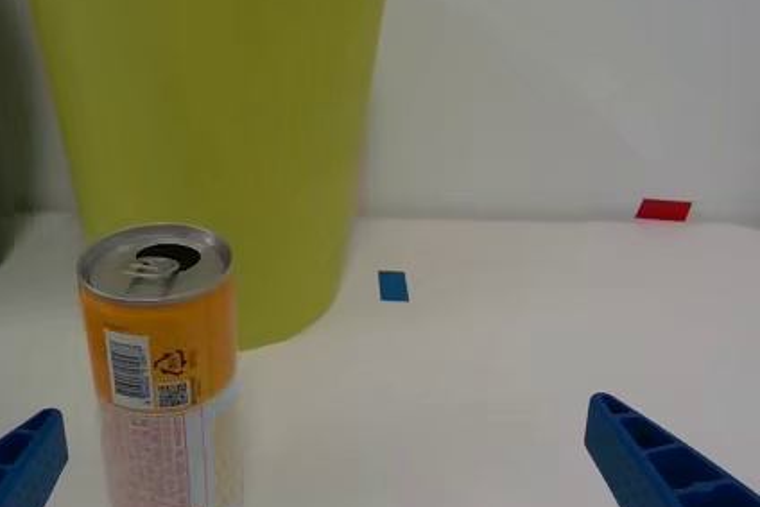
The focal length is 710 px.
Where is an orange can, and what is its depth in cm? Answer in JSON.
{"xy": [158, 321], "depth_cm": 22.0}
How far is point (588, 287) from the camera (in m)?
0.489
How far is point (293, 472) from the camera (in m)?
0.332
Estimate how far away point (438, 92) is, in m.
0.520
